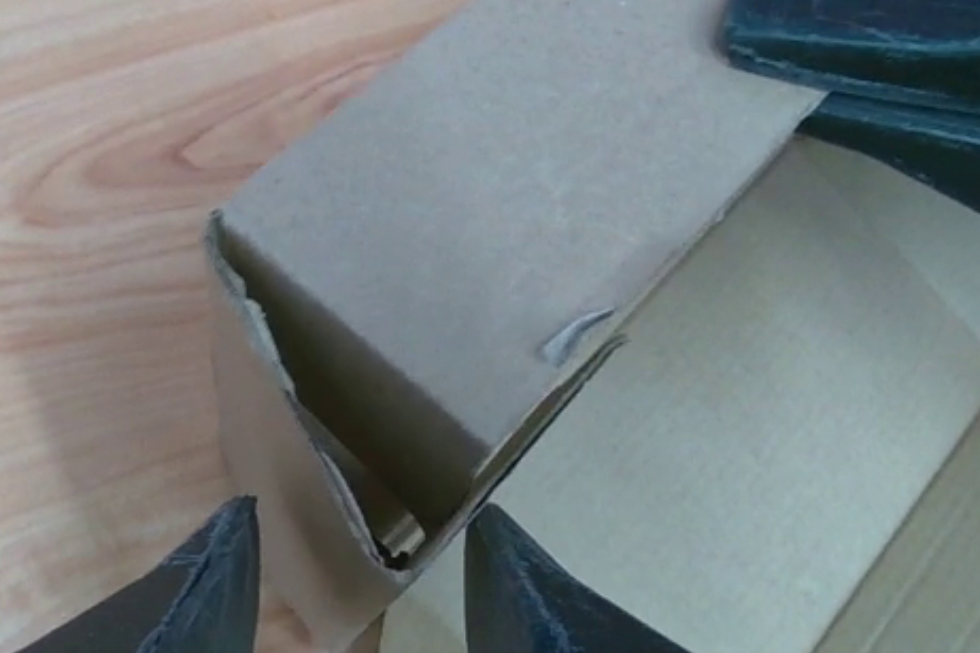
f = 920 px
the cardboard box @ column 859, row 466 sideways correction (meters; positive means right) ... 0.13
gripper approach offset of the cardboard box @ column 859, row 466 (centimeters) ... 6
